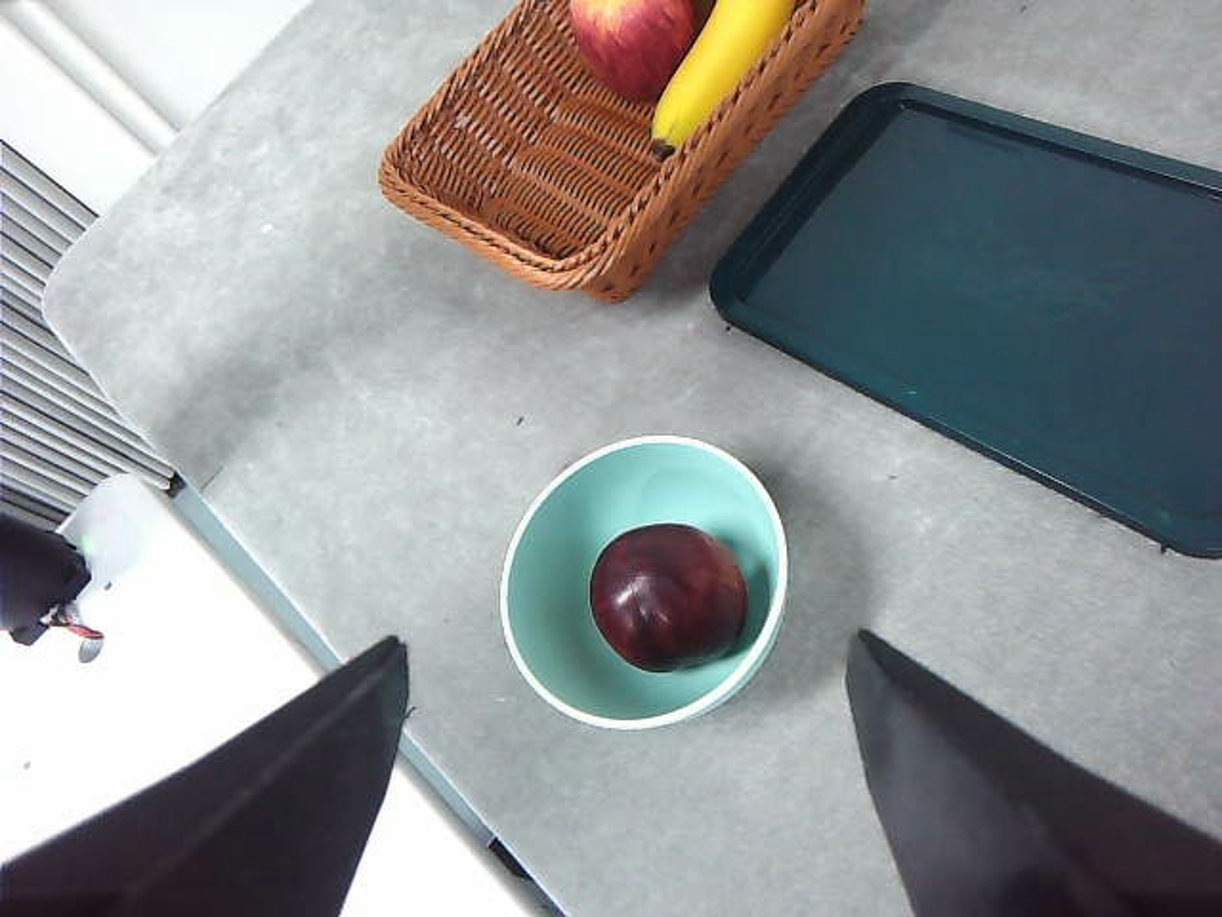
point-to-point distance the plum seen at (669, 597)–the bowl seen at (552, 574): 6.9 cm.
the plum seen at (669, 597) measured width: 6.4 cm.
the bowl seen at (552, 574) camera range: 37.5 cm.
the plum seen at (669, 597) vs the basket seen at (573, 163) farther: The basket.
